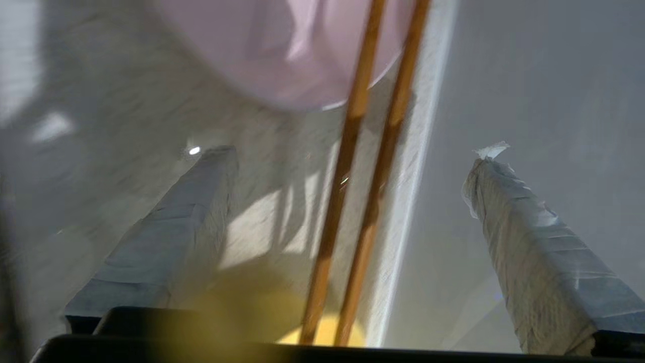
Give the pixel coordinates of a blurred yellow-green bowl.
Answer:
(322, 330)

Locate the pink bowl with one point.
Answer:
(282, 55)

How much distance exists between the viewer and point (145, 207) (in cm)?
13.4
